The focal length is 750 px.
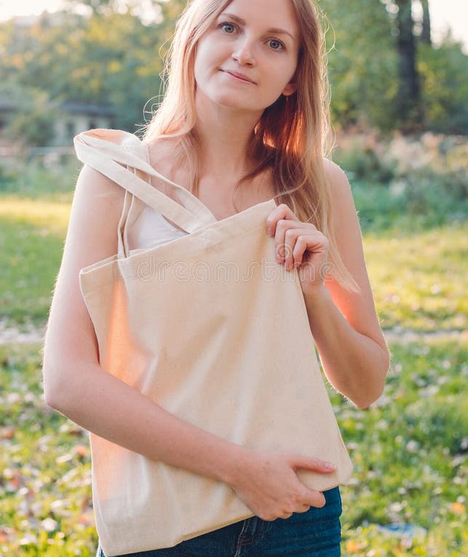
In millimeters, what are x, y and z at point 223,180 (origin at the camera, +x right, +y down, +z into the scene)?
(-26, -238, 1827)

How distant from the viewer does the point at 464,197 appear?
14.5 meters

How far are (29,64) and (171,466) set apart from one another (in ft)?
152

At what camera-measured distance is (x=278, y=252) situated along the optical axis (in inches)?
62.9

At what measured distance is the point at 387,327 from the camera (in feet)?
24.7

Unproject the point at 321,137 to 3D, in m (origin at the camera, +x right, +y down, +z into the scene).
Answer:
(0.23, -0.36, 1.93)

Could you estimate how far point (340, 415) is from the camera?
5.26m

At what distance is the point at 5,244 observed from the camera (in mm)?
12203

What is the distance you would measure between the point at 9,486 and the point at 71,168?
19.9m

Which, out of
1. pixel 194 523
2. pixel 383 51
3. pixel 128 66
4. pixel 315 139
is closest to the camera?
pixel 194 523

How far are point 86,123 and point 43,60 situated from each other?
14.1 ft

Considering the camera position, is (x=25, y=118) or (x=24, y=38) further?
(x=24, y=38)

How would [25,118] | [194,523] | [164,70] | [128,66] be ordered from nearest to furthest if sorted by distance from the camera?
[194,523], [164,70], [25,118], [128,66]

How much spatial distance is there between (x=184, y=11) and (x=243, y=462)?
3.83 feet

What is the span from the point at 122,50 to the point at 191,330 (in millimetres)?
43990

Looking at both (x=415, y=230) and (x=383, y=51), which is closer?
(x=415, y=230)

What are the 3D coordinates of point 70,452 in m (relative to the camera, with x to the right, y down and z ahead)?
(-1.01, 1.07, 4.69)

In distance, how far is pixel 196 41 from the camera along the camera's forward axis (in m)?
1.79

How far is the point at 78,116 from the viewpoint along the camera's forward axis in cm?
4395

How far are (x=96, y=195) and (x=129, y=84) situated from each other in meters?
42.4

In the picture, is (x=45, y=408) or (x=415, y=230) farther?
(x=415, y=230)

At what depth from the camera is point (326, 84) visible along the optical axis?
2.03 meters

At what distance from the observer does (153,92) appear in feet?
119
